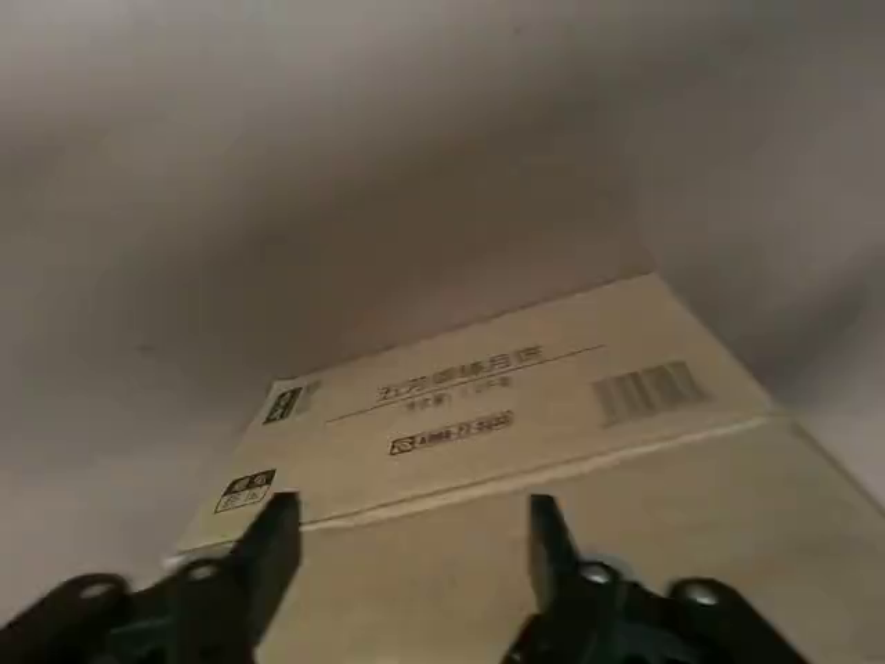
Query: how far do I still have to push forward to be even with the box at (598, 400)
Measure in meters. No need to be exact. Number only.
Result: 0.15
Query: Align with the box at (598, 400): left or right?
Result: right
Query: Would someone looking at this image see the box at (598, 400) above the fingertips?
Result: yes
